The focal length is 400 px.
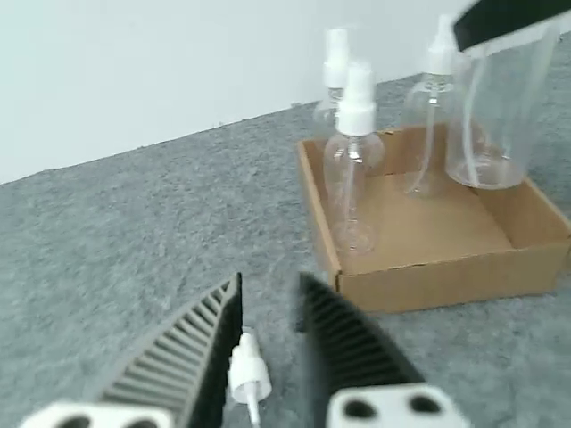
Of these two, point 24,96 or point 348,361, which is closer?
point 348,361

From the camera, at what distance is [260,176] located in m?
0.38

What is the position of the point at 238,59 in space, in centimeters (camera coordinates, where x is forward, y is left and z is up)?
(45.7, 4.4, 17.2)

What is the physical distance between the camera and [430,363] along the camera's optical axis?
24.2 centimetres

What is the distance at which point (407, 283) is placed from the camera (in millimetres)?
256

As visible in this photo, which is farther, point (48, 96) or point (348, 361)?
point (48, 96)

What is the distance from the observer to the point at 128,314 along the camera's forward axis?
0.28 m

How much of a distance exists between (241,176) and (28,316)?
0.664 feet

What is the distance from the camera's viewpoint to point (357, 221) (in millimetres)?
334

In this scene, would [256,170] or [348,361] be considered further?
[256,170]

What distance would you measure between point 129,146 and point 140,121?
0.03m

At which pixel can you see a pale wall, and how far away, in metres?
[135, 62], 0.430 metres

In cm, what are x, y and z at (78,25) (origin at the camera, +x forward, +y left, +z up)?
(39.9, 19.5, 18.3)

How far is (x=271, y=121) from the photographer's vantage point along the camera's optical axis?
1.504 feet

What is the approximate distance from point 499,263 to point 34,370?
0.30 meters

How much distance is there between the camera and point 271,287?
0.29 meters

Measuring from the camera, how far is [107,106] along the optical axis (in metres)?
0.45

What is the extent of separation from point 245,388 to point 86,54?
14.35 inches
